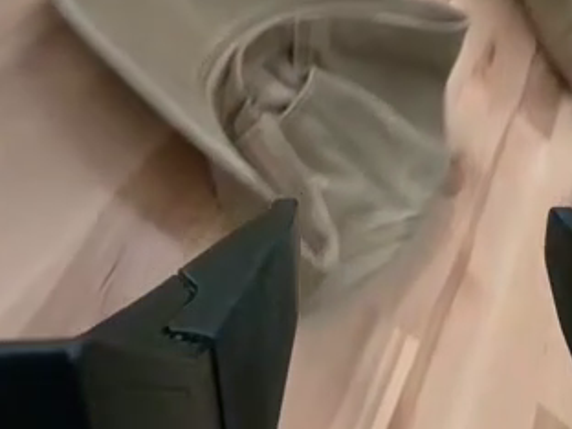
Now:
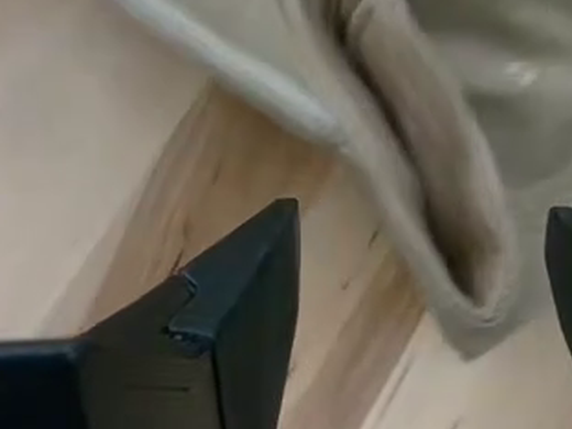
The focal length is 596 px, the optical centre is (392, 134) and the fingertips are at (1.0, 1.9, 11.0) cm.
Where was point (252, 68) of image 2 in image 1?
[204, 136]
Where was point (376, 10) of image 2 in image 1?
[264, 131]
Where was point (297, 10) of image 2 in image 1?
[216, 122]
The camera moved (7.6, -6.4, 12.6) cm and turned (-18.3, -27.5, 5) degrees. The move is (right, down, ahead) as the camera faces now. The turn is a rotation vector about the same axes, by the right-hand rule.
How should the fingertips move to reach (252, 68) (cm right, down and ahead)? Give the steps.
In image 1: (204, 136)
Lens distortion: small
With the camera's turn undone = (204, 136) rotated by (18.3, 27.5, -5) degrees = (489, -57)
Shift in x = 489 - 252 = 237 px
Pixels from centre = 489 - 392 = 97 px
Depth = (focal length * move right - pixels from centre * move ahead) / shift = (596 * 7.6 - 97 * 12.6) / 237 = (4529.6 - 1222.2) / 237 = 3307.4 / 237 = 14.0 cm
Right of the camera = (x - centre x) * depth / focal length = (252 - 392) * 14.0 / 596 = -3.3 cm
Down from the camera = (y - centre y) * depth / focal length = (68 - 134) * 14.0 / 596 = -1.6 cm
Offset = (right, down, depth) - fingertips = (-3.3, -1.6, 14.0) - (1.0, 1.9, 11.0) = (-4.3, -3.5, 3.0) cm
Between the fingers? no
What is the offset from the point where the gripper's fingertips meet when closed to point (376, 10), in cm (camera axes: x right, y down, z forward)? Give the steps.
In image 1: (264, 131)
Lens distortion: small
With the camera's turn undone = (264, 131) rotated by (18.3, 27.5, -5) degrees = (550, -73)
Shift in x = 550 - 376 = 174 px
Pixels from centre = 550 - 392 = 158 px
Depth = (focal length * move right - pixels from centre * move ahead) / shift = (596 * 7.6 - 158 * 12.6) / 174 = (4529.6 - 1990.8) / 174 = 2538.8 / 174 = 14.6 cm
Right of the camera = (x - centre x) * depth / focal length = (376 - 392) * 14.6 / 596 = -0.4 cm
Down from the camera = (y - centre y) * depth / focal length = (10 - 134) * 14.6 / 596 = -3.0 cm
Offset = (right, down, depth) - fingertips = (-0.4, -3.0, 14.6) - (1.0, 1.9, 11.0) = (-1.4, -4.9, 3.6) cm
Between the fingers? no
